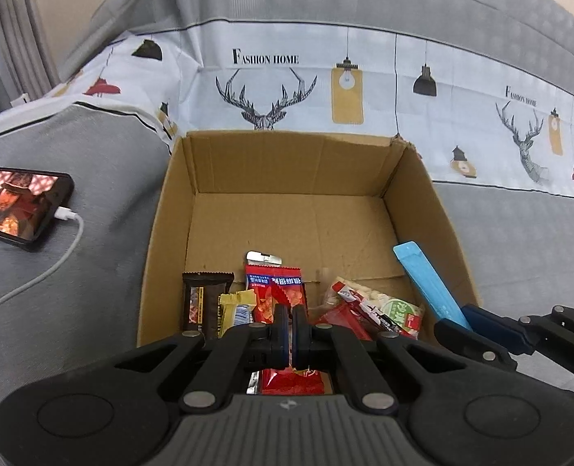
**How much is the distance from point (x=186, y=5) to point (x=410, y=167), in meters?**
roughly 0.459 meters

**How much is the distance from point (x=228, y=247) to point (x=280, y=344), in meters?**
roughly 0.262 meters

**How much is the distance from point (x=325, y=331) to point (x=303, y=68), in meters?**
roughly 0.516 meters

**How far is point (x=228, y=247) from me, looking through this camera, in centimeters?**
roughly 35.4 centimeters

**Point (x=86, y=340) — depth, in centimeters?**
roughly 19.3 centimeters

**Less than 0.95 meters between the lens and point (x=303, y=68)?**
yep

